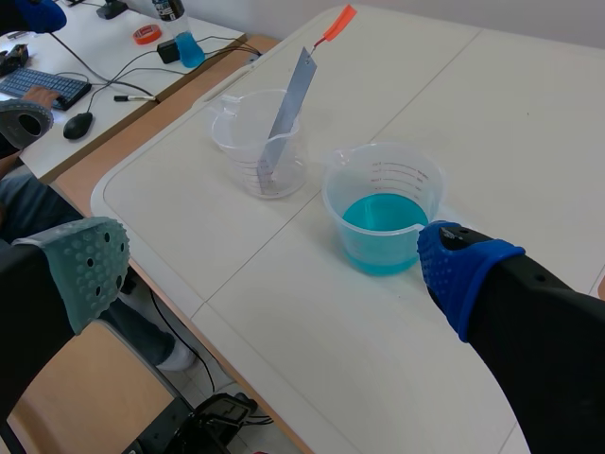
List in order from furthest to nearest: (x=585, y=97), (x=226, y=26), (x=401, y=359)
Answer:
(x=226, y=26), (x=585, y=97), (x=401, y=359)

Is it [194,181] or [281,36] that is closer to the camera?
[194,181]

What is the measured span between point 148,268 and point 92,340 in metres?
0.289

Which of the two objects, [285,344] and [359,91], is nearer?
[285,344]

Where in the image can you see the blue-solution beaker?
[383, 202]

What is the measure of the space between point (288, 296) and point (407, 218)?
0.430 feet

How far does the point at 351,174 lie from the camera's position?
32.4 centimetres

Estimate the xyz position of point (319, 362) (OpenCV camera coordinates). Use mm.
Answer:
(10, 115, 307)

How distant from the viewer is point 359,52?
0.569m

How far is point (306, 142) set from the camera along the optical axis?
0.473 m

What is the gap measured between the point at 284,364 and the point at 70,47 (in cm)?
150.7

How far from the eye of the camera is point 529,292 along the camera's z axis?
0.238ft

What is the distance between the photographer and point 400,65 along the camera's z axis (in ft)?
1.741

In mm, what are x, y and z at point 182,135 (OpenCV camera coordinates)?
(-177, -127, 523)

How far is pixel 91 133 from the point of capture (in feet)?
3.134

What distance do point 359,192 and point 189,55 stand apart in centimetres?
92.7

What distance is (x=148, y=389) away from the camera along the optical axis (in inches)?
20.59

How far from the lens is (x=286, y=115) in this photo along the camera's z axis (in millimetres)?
378
